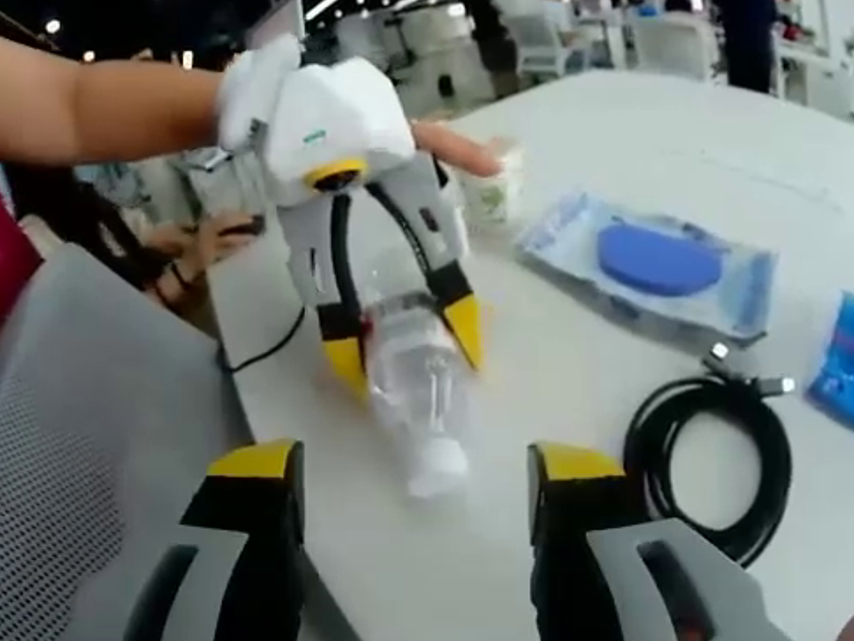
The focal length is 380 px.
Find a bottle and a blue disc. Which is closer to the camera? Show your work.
Bottle: at (416, 368), depth ≈ 18.8 cm
Blue disc: at (652, 263), depth ≈ 23.9 cm
Comparison: 18.8 < 23.9
Answer: bottle
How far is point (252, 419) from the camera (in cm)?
25.3
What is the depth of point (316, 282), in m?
0.211
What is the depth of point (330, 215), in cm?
20.4
